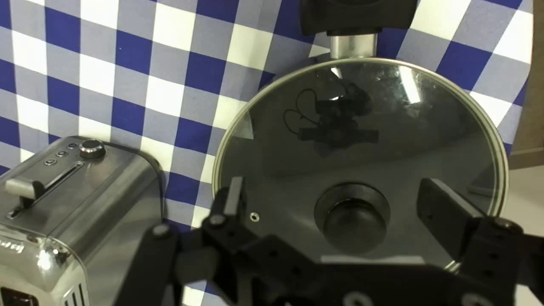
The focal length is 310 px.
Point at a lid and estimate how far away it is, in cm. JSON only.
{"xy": [361, 126], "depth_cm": 24.5}
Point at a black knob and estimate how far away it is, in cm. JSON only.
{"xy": [91, 147], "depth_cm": 36.1}
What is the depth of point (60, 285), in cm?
26.9
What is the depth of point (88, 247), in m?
0.29
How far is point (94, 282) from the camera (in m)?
0.31
